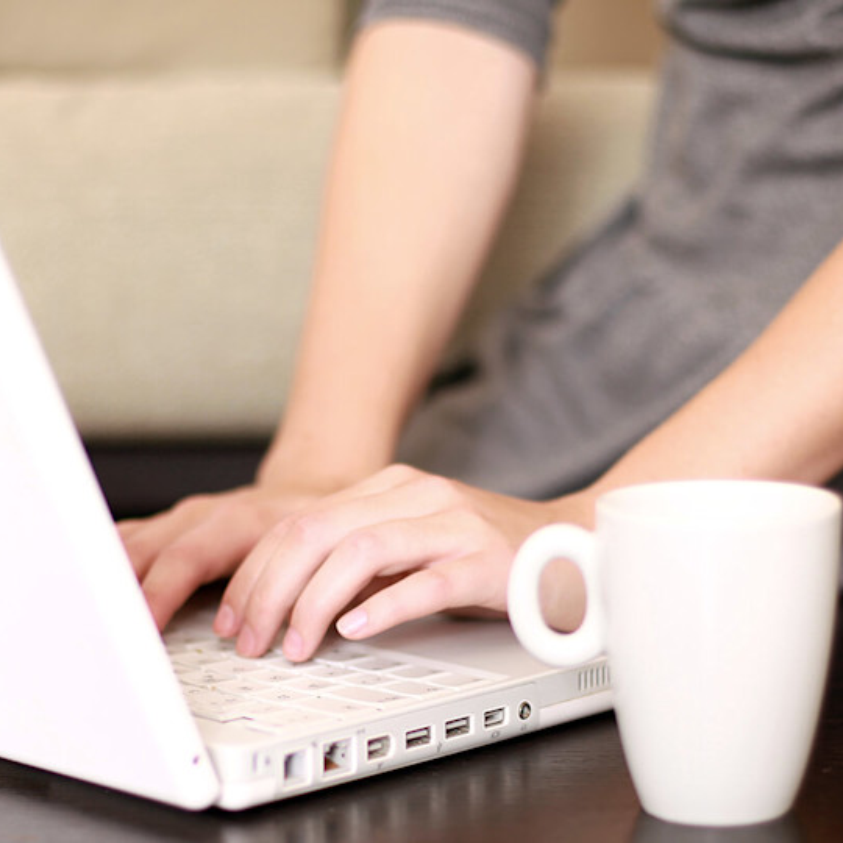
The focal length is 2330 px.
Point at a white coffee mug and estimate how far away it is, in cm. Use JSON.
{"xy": [700, 634], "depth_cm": 71.7}
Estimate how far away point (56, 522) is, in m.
0.700
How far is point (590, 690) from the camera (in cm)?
85.5
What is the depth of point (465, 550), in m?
0.860
